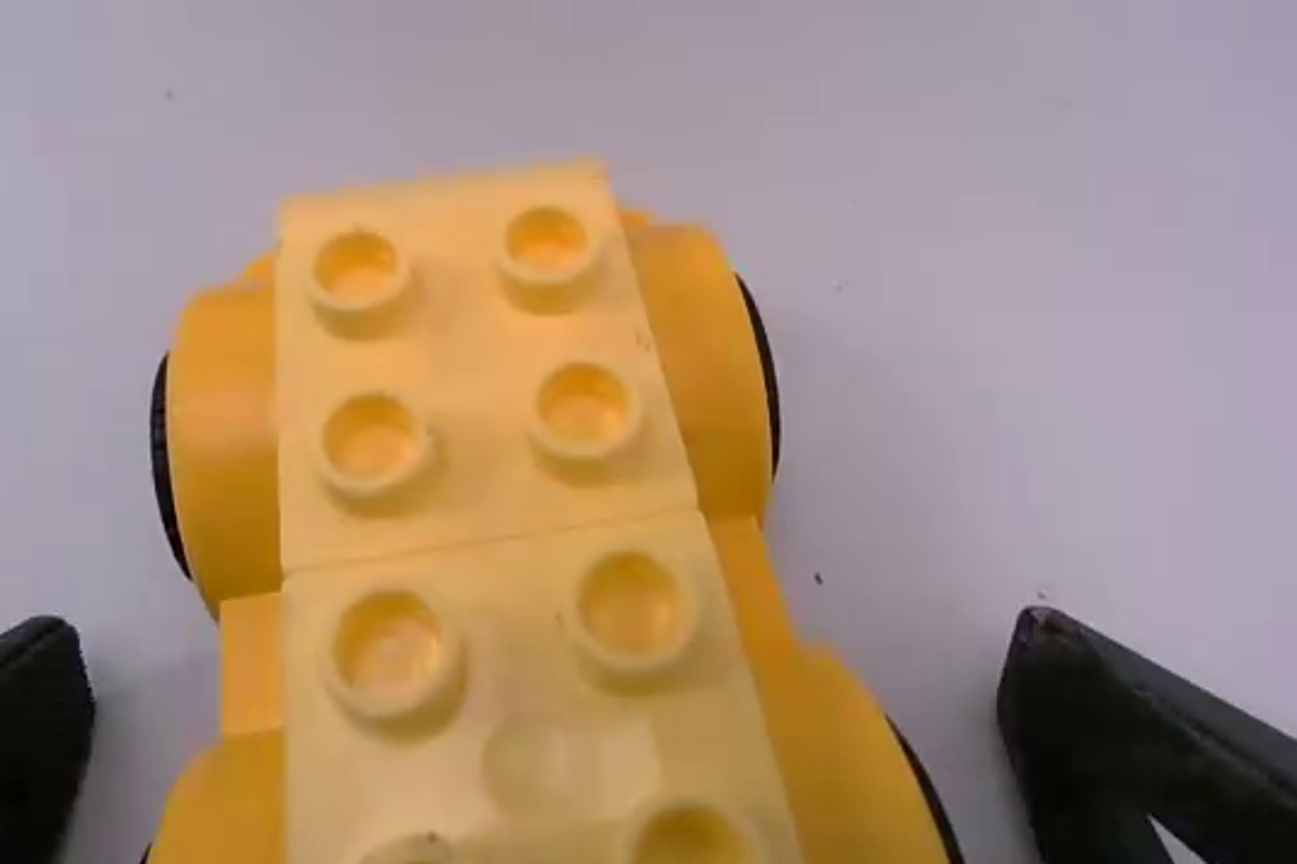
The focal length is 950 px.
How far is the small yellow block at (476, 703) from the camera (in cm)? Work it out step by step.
Real size ≈ 3.2 cm
Endpoints: (289, 705), (756, 701)
Size in pixels = √((756 - 289)² + (705 - 701)²) = 467 px
Distance = focal length · real size / size in pixels = 950 · 3.2 / 467 = 6.5 cm
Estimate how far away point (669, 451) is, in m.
0.074
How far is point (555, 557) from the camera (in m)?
0.070
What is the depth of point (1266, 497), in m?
0.115
